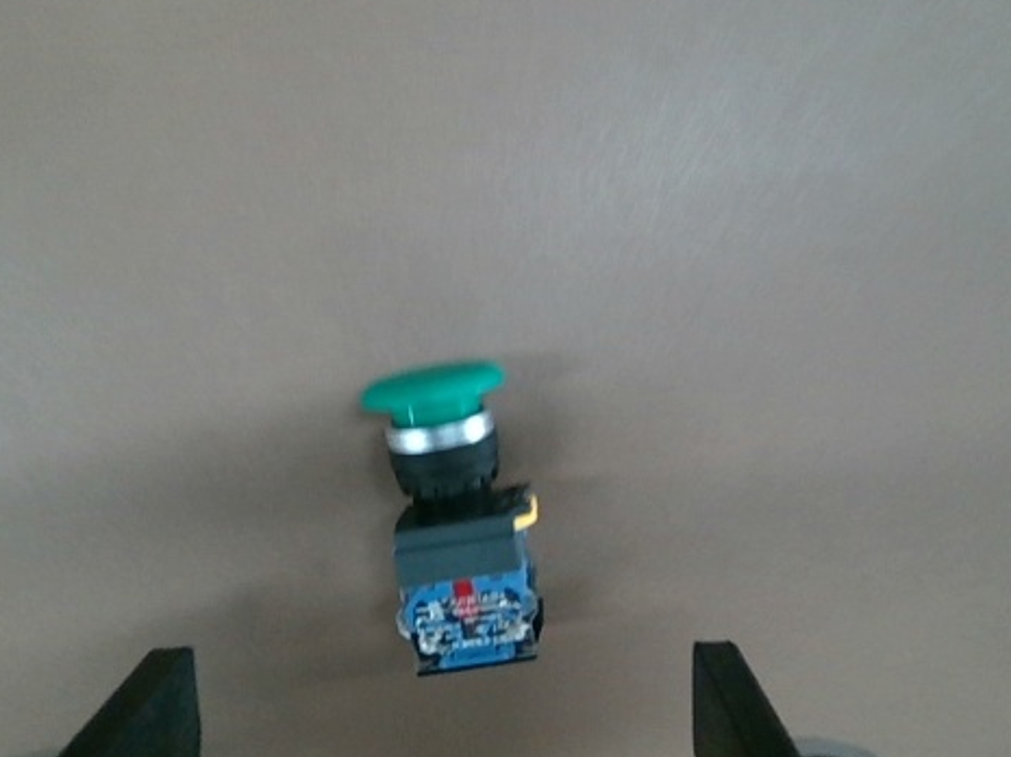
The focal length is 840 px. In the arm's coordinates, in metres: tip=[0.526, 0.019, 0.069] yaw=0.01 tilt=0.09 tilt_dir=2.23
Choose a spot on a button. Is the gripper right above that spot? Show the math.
Button: pixel (455, 516)
Spot straight below the gripper: (468, 577)
Gap right in the image ≈ -0.003 m
Gap up in the image ≈ 0.014 m
Image right, in the arm's axes = (cos(yaw), sin(yaw)) = (cos(0.01), sin(0.01)) = (1.000, 0.010)
Image up, in the arm's axes = (-sin(yaw), cos(yaw)) = (-0.010, 1.000)
Move = gap right * image right + gap up * image up = -0.003 * (1.000, 0.010) + 0.014 * (-0.010, 1.000) = (-0.003, 0.014) m
Target = tip + move = (0.526, 0.019) + (-0.003, 0.014) = (0.523, 0.033) m
Length of the move = sqrt((-0.003)^2 + 0.014^2) = 0.014 m
Lined up (within 0.02 m)? 0.014 < 0.02, so yes
